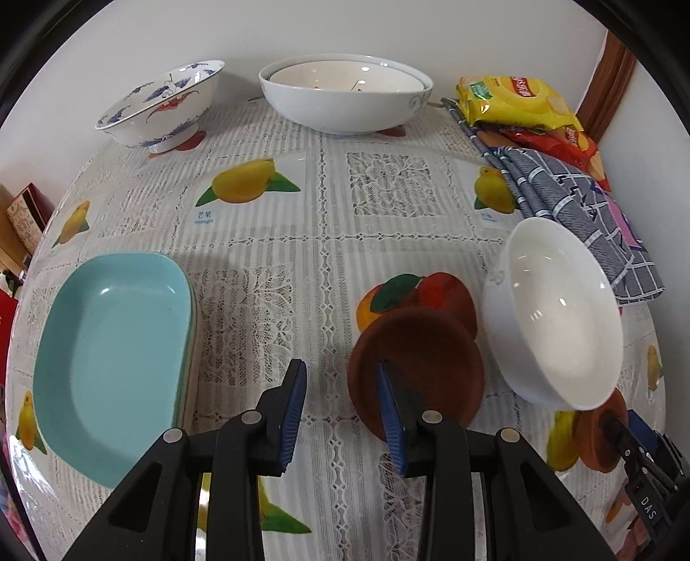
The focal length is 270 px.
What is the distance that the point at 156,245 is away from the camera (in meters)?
0.177

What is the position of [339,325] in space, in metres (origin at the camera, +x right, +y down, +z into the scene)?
(-0.001, 0.015, 0.160)

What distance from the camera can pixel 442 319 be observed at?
0.133 m

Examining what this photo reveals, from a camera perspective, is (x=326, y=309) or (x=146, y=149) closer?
(x=326, y=309)

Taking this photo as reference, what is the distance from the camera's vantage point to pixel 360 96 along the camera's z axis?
17.7cm

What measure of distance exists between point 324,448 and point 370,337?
0.219ft

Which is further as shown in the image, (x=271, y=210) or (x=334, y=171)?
(x=334, y=171)

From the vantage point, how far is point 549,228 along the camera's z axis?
0.437 feet

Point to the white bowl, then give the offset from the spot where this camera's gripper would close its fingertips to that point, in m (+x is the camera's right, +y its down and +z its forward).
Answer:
(556, 314), offset (0.173, -0.023, 0.030)

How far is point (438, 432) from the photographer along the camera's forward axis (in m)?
0.069

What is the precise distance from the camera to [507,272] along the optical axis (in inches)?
4.35

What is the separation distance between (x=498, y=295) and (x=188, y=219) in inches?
8.95

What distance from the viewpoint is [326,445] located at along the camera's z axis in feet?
0.426

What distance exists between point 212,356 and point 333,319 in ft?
0.258

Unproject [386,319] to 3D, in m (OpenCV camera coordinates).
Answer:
(0.023, 0.010, 0.132)

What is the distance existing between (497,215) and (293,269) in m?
0.196

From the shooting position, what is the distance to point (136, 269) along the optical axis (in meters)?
0.139

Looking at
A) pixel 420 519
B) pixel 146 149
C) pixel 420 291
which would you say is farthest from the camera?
pixel 146 149
